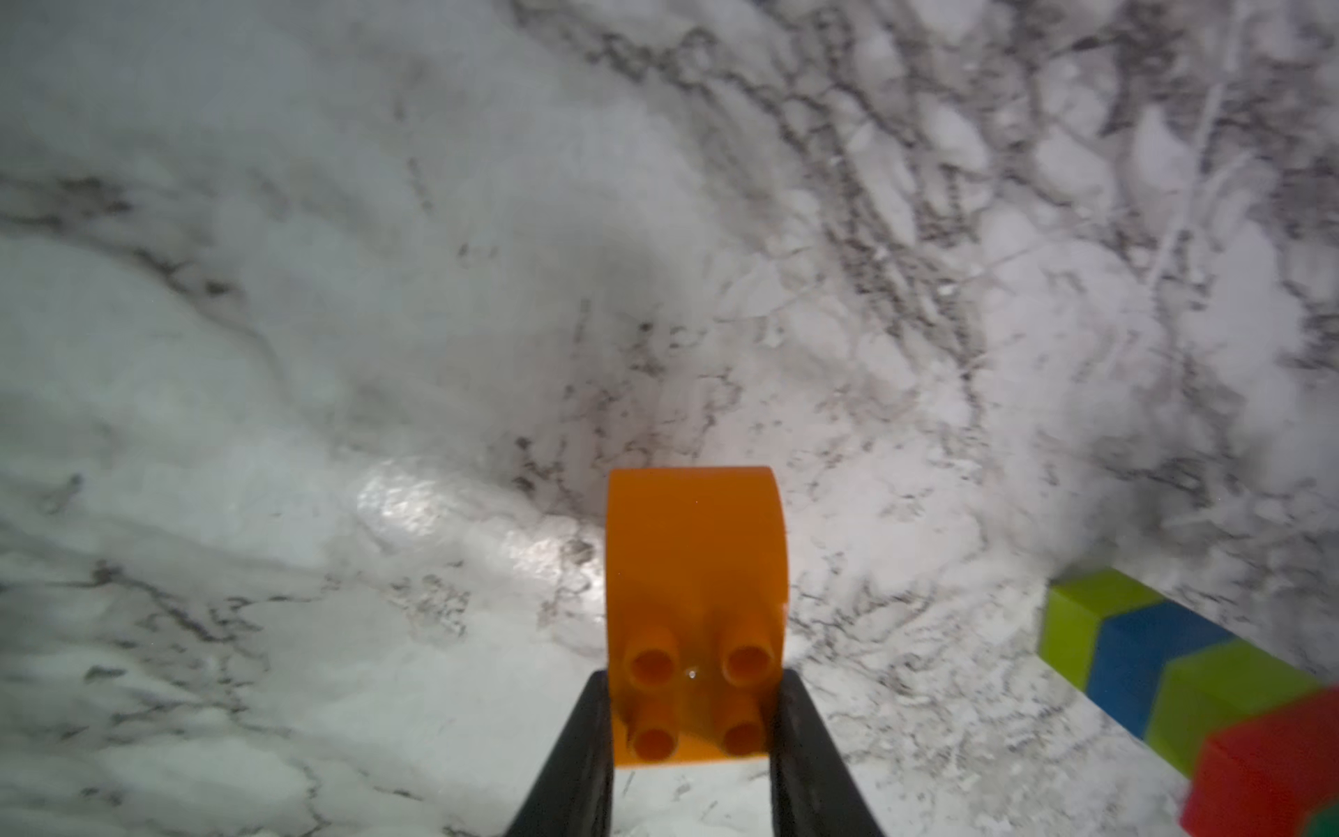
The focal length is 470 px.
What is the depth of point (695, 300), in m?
0.11
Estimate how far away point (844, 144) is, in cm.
10.9
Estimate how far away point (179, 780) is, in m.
0.12
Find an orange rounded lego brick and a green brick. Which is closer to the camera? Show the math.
Orange rounded lego brick: pixel (653, 725), depth ~ 7.7 cm
Green brick: pixel (1104, 594), depth ~ 16.9 cm
Compare the depths: 7.7 < 16.9
Answer: orange rounded lego brick
